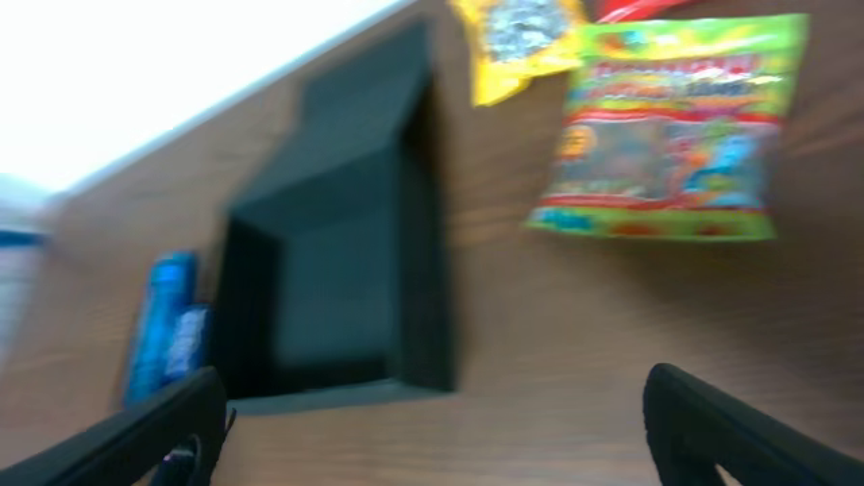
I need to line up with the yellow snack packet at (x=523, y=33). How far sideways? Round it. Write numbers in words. right: eight centimetres
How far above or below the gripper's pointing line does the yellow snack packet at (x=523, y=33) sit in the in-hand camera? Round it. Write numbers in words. up: eight centimetres
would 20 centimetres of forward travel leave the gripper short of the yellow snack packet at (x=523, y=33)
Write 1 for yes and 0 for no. 1
